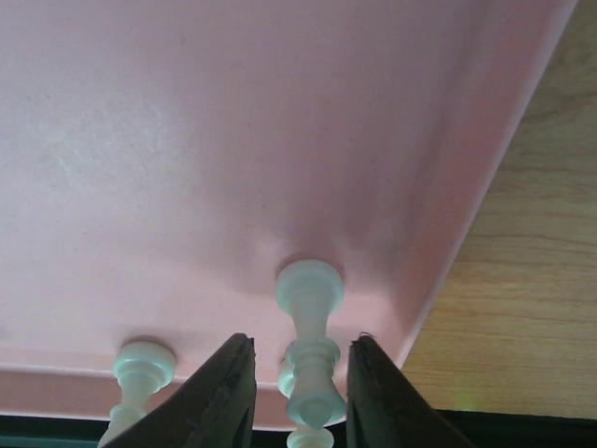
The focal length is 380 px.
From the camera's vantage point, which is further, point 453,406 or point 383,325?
point 453,406

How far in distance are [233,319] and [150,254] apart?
33 mm

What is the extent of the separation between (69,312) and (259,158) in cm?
8.0

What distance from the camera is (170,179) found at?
3.48 inches

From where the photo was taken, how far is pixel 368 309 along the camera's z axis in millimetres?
113

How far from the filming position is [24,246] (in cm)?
10.0

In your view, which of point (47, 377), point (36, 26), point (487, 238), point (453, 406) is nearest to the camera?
point (36, 26)

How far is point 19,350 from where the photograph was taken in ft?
0.41

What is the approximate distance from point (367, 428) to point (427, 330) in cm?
6.5

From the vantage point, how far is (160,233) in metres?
0.10

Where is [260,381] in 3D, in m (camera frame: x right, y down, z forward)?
(-0.014, 0.057, 0.135)

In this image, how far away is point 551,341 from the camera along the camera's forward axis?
0.13 meters

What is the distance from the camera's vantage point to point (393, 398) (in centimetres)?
6.1

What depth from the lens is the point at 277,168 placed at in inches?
3.43

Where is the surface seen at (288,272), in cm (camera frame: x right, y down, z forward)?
(-0.3, 1.3, 10.3)

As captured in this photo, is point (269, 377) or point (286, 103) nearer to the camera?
point (286, 103)

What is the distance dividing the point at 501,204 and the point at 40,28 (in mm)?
110

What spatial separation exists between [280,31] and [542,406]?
172 millimetres

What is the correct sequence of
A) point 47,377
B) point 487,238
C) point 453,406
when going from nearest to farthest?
point 487,238
point 47,377
point 453,406

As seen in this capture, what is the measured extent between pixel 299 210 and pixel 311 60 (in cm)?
3.5

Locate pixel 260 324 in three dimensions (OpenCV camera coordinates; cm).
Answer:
(-1.2, 3.1, 11.7)

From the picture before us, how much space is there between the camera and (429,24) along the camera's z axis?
7.0 cm

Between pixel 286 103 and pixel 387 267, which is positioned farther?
pixel 387 267
